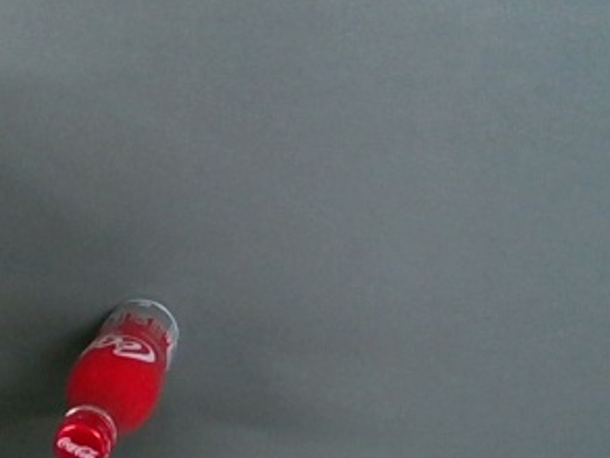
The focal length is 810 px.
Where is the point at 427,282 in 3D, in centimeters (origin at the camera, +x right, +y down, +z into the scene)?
(8.2, 3.7, 56.3)

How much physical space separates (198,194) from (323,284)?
10.6 cm

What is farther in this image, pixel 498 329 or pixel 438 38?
pixel 498 329

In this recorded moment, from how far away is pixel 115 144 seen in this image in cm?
53.6

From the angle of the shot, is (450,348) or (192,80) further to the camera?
(450,348)

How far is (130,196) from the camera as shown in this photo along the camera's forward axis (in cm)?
54.3

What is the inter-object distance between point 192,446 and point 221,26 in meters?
0.296

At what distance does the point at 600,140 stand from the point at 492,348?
0.154 meters

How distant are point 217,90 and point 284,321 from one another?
16.4 centimetres

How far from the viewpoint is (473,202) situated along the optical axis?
55.5 cm

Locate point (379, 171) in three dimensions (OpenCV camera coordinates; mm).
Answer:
(48, -37, 549)

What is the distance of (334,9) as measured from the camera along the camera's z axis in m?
0.530

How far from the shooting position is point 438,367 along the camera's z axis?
22.59 inches

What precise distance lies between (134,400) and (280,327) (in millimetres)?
157

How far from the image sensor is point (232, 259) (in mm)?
553

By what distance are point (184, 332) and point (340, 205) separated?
140 mm

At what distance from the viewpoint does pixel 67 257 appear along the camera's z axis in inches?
21.56

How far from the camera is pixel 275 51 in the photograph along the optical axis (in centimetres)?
53.2

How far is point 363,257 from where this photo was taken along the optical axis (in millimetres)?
558

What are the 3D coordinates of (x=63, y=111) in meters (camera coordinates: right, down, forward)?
(-0.163, -0.080, 0.531)
